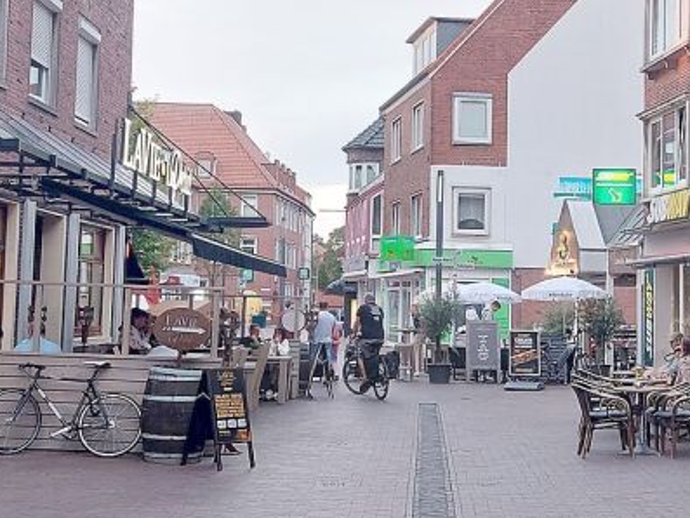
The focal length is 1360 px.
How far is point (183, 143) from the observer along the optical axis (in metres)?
78.7

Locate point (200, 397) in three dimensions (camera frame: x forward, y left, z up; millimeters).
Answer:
(13243, 1394, -1338)

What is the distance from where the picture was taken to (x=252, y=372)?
65.8 feet

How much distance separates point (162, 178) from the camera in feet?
65.1

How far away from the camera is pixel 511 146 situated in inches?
1715

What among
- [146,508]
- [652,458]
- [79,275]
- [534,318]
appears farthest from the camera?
[534,318]

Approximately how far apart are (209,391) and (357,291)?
50.4m

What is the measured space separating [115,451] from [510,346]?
1783cm

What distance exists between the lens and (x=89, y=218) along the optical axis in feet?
71.7

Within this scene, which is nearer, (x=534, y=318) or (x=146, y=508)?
(x=146, y=508)

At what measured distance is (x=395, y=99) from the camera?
51.1 meters

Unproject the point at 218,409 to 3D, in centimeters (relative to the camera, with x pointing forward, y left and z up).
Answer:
(1309, 121, -144)

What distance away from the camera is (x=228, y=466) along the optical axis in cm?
1336

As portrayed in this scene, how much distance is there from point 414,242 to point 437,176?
9.61 ft

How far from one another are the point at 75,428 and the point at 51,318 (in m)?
5.93

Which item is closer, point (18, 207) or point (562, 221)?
point (18, 207)

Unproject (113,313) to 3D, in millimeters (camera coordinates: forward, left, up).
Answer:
(23051, 3888, -919)

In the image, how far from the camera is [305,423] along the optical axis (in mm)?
18869

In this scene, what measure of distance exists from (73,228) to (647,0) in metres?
13.6

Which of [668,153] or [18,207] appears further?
[668,153]

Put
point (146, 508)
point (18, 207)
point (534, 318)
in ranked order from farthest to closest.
1. point (534, 318)
2. point (18, 207)
3. point (146, 508)

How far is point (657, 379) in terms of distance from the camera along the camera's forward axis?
17.7 meters

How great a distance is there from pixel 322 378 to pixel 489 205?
15836 millimetres
